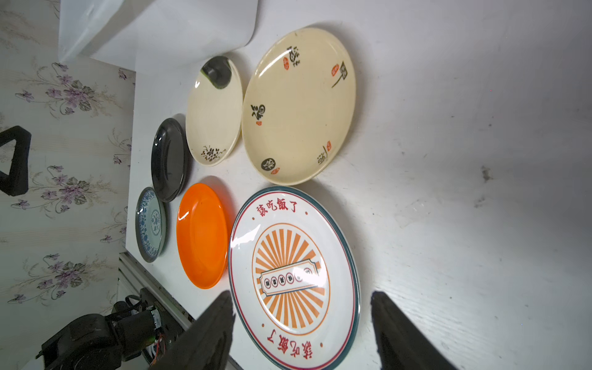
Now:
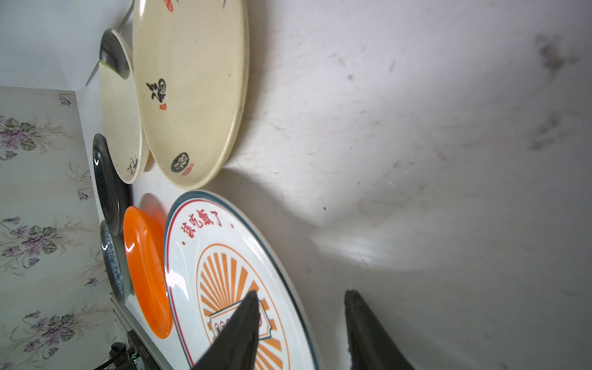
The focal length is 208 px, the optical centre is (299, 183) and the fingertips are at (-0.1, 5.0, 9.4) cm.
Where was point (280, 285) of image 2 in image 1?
[338, 253]
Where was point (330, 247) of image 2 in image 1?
[371, 235]
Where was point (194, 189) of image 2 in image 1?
[285, 185]
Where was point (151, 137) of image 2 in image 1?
[247, 141]
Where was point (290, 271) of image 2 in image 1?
[350, 245]
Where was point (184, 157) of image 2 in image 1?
[271, 161]
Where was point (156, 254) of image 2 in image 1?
[215, 224]
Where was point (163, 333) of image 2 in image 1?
[206, 284]
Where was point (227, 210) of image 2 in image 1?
[309, 202]
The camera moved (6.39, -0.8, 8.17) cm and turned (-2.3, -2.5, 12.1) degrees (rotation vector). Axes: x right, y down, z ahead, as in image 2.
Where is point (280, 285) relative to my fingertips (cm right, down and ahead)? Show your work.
Same point in image 1: (338, 253)
Lens distortion: small
With the camera's turn undone = (338, 253) rotated by (2.3, 2.5, -12.1) degrees = (360, 234)
Disparity in x = 360 - 280 = 80 px
Pixels from centre = 360 - 299 = 61 px
Depth = (focal length * move right - pixels from centre * move ahead) / disparity = (208 * 6.39 - 61 * 8.17) / 80 = (1329.12 - 498.37) / 80 = 830.75 / 80 = 10.4 cm
Right of the camera: about -1.0 cm
Down from the camera: about 4.8 cm
Offset = (right, down, depth) - fingertips = (-1.0, 4.8, 10.4) - (-0.1, 5.0, 9.4) = (-0.9, -0.2, 1.0) cm
Between the fingers? maybe
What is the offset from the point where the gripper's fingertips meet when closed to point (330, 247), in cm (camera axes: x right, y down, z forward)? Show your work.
Same point in image 1: (371, 235)
Lens distortion: small
With the camera's turn undone = (371, 235) rotated by (2.3, 2.5, -12.1) degrees = (389, 210)
Disparity in x = 389 - 330 = 59 px
Pixels from centre = 389 - 299 = 90 px
Depth = (focal length * move right - pixels from centre * move ahead) / disparity = (208 * 6.39 - 90 * 8.17) / 59 = (1329.12 - 735.3) / 59 = 593.82 / 59 = 10.1 cm
Right of the camera: about 1.5 cm
Down from the camera: about 2.9 cm
Offset = (right, down, depth) - fingertips = (1.5, 2.9, 10.1) - (-0.1, 5.0, 9.4) = (1.6, -2.1, 0.7) cm
Between the fingers? no
